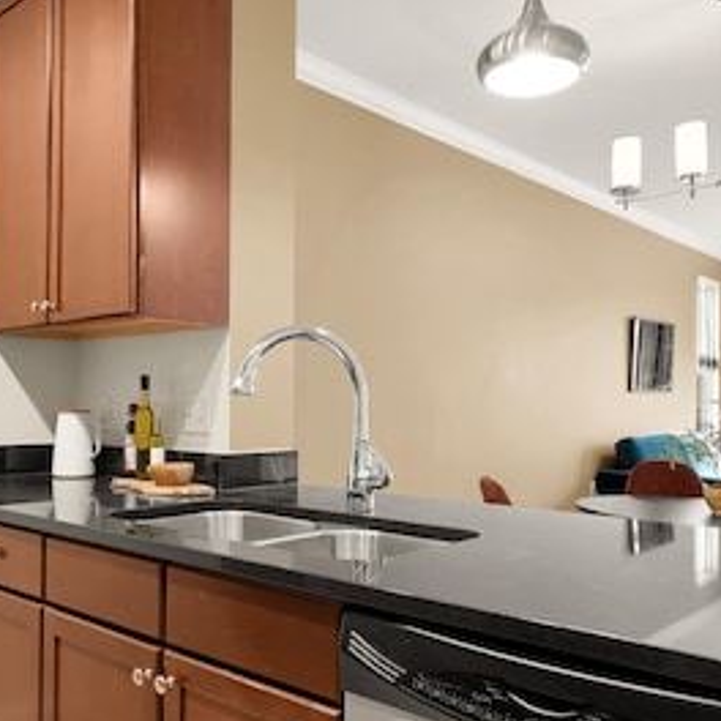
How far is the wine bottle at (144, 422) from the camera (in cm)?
251.2
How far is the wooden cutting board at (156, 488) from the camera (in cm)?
222.9
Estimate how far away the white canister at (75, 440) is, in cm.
261.5
